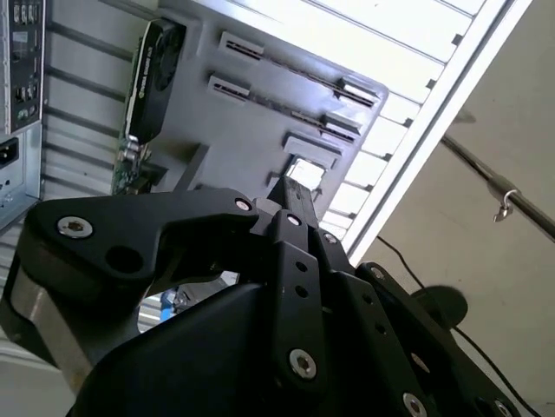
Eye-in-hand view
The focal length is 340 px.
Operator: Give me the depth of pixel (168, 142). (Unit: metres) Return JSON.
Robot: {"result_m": 0.343}
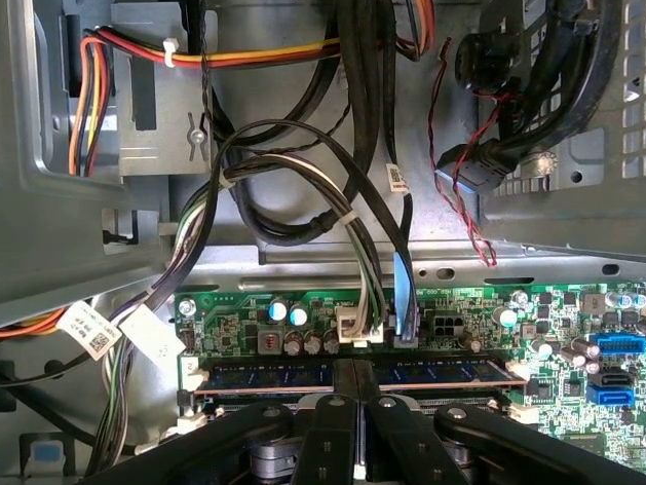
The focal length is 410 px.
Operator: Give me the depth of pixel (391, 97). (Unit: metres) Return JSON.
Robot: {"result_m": 0.194}
